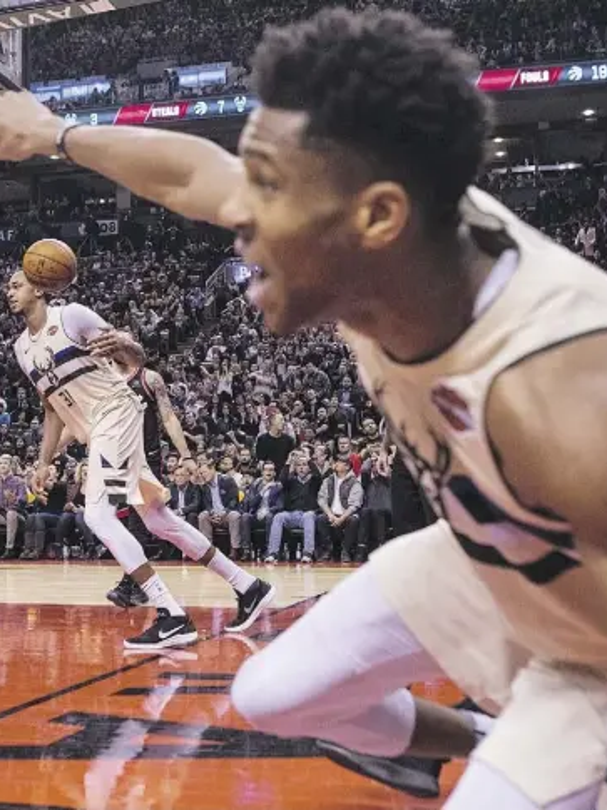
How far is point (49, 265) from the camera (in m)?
4.980
